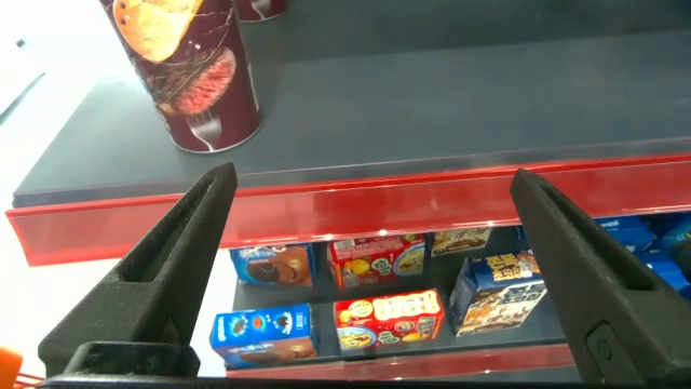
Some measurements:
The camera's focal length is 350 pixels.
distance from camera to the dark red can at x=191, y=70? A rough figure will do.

approximately 0.19 m

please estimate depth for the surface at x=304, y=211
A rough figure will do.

approximately 0.22 m

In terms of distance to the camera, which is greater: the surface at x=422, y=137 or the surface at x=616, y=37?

the surface at x=616, y=37

